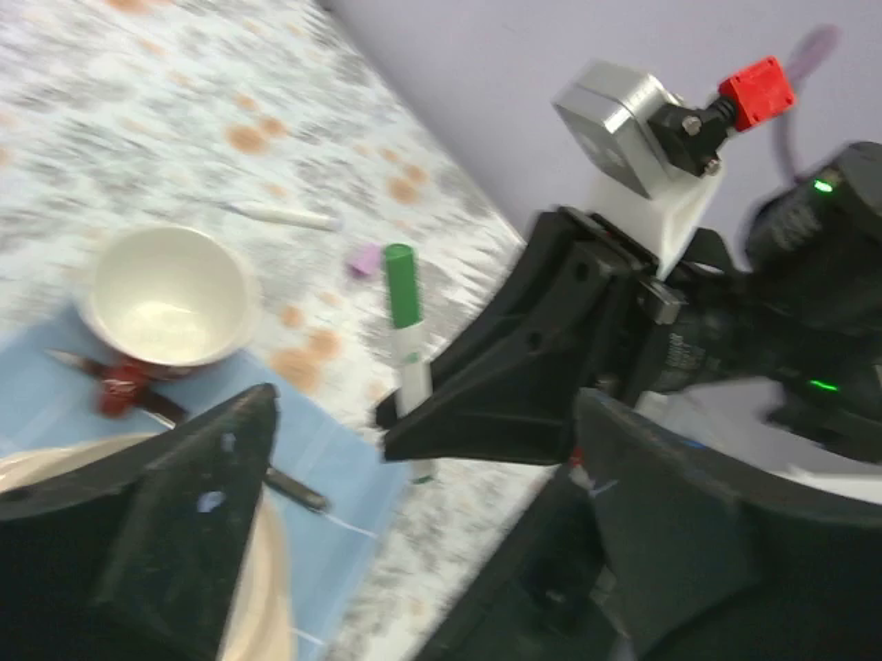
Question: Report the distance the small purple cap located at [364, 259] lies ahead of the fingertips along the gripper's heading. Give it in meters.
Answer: roughly 0.341 meters

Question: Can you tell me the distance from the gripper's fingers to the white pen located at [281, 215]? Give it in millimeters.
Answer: roughly 439 millimeters

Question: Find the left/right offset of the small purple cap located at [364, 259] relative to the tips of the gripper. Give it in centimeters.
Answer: left: 6.9 centimeters

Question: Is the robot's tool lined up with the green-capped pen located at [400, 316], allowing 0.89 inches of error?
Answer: nope

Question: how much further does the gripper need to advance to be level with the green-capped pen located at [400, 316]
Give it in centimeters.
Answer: roughly 6.1 centimeters

